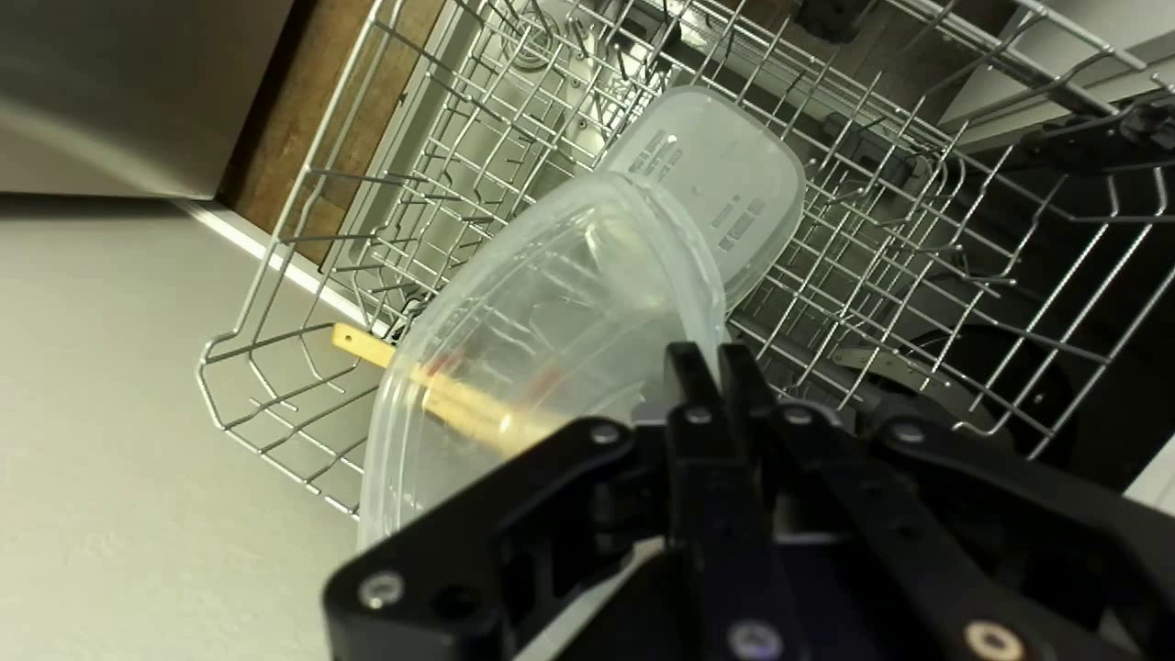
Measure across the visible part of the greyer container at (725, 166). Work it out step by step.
Actual span ~ 14.7 cm
Edge pixels: (642, 114), (781, 253)
Span in the image = sqrt((781 - 642)**2 + (253 - 114)**2) = 197 px
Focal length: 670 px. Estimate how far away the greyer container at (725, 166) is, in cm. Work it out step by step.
Depth = focal length * actual span / span in the image = 670 * 14.7 / 197 = 50.0 cm
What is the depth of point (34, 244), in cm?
82.4
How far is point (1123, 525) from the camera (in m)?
0.10
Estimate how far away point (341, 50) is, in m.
1.25
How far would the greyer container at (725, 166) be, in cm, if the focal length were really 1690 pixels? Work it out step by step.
Depth = focal length * actual span / span in the image = 1690 * 14.7 / 197 = 126.1 cm
